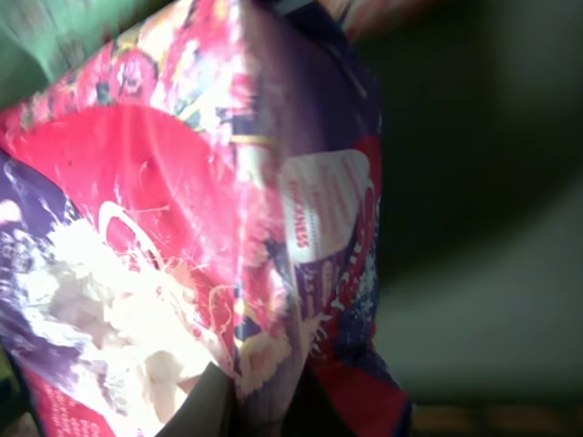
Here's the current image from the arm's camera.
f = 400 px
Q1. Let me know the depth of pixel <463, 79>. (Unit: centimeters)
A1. About 17 cm.

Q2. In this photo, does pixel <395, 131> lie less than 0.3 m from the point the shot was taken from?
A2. Yes.

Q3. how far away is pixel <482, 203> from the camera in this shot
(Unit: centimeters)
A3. About 18 cm.

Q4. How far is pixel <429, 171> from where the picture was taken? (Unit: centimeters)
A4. About 18 cm.

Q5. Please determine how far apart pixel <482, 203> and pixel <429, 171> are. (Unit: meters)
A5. About 0.03 m.

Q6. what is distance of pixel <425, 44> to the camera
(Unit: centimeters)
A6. About 17 cm.

